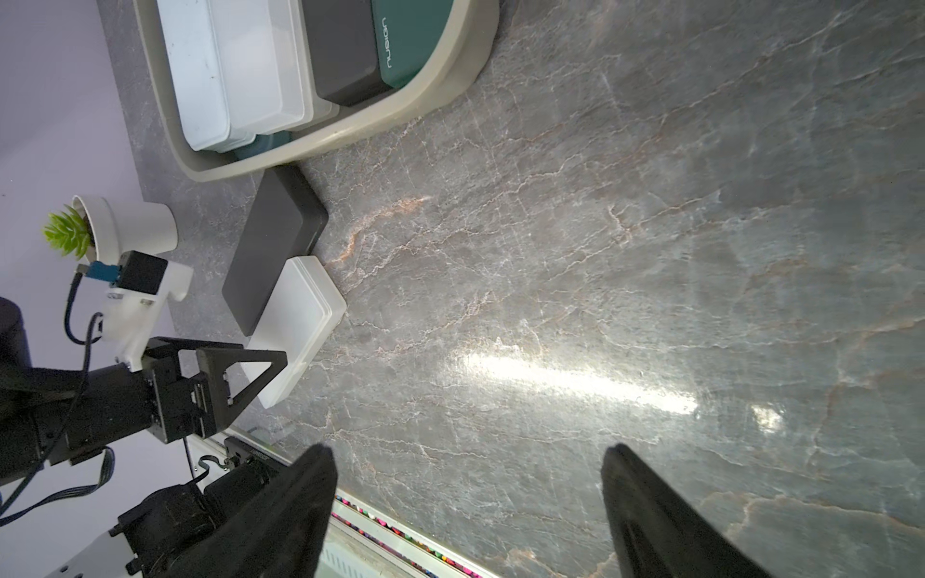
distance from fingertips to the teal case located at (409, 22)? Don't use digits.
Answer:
Twenty-two centimetres.
